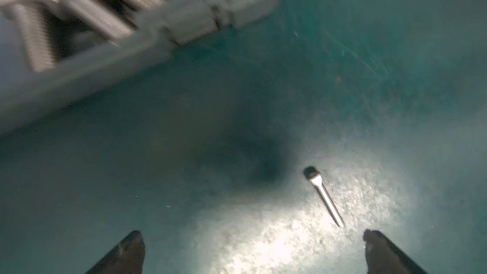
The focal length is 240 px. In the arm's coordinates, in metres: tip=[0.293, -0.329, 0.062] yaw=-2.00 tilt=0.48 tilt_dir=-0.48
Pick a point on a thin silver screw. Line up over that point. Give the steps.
Thin silver screw: at (323, 196)
Spot straight below the gripper: (249, 203)
Gap right in the picture ≈ 0.046 m
Gap up in the picture ≈ 0.003 m
Picture right, in the arm's axes = (cos(yaw), sin(yaw)) = (cos(-2.00), sin(-2.00)) = (-0.416, -0.909)
Picture up, in the arm's axes = (-sin(yaw), cos(yaw)) = (0.909, -0.416)
Move = gap right · picture right + gap up · picture up = 0.046 · (-0.416, -0.909) + 0.003 · (0.909, -0.416) = (-0.016, -0.043) m
Goal = tip + move = (0.293, -0.329) + (-0.016, -0.043) = (0.277, -0.372) m
Length of the move = √((-0.016)² + (-0.043)²) = 0.046 m
Already lined up (within 0.02 m)? 0.046 ≥ 0.02, so no
